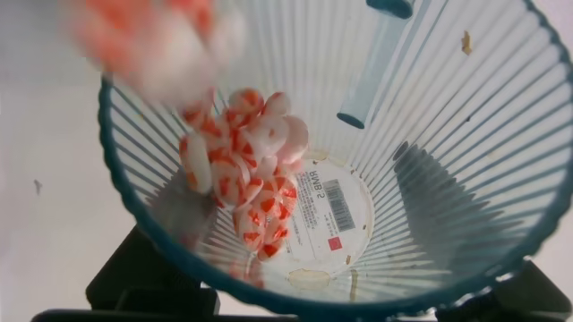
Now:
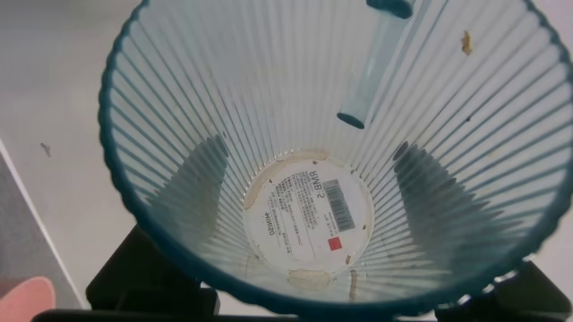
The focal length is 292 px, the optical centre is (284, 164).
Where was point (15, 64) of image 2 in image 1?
[41, 110]
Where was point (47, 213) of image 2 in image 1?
[16, 252]
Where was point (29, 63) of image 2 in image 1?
[54, 110]
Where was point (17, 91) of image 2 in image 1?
[33, 132]
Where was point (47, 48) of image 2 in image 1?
[74, 101]
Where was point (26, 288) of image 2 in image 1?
out of view
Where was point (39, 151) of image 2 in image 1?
[32, 189]
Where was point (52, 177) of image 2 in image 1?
[35, 215]
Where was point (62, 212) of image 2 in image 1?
[33, 253]
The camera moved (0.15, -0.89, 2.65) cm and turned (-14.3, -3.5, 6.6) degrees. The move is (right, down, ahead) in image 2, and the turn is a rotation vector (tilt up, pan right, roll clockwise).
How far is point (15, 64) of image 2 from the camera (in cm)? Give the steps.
Match in image 1: (41, 110)
Lens distortion: small
With the camera's turn undone = (41, 110) rotated by (14.3, 3.5, -6.6) degrees = (46, 63)
Disparity in x = 46 - 15 = 31 px
Pixels from centre = 46 - 284 = -238 px
Depth = (focal length × move right - pixels from centre × move ahead) / disparity = (292 × 0.15 - (-238) × 2.65) / 31 = (43.8 - (-630.7)) / 31 = 674.5 / 31 = 21.8 cm
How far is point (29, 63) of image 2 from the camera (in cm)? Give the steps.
Match in image 1: (54, 110)
Lens distortion: small
With the camera's turn undone = (54, 110) rotated by (14.3, 3.5, -6.6) degrees = (59, 62)
Disparity in x = 59 - 29 = 30 px
Pixels from centre = 59 - 284 = -225 px
Depth = (focal length × move right - pixels from centre × move ahead) / disparity = (292 × 0.15 - (-225) × 2.65) / 30 = (43.8 - (-596.25)) / 30 = 640.05 / 30 = 21.3 cm
